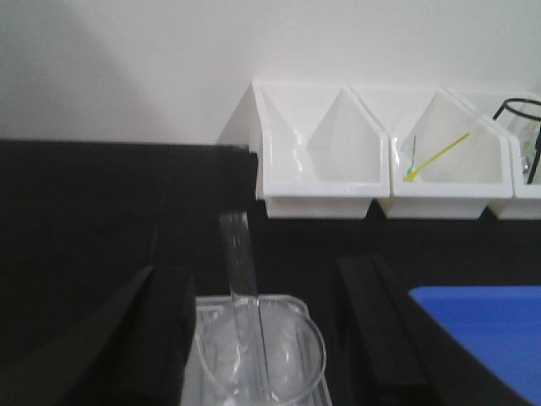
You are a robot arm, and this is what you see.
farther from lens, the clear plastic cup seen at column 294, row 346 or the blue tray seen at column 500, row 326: the blue tray
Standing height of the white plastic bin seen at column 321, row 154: 108 mm
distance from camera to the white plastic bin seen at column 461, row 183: 513 mm
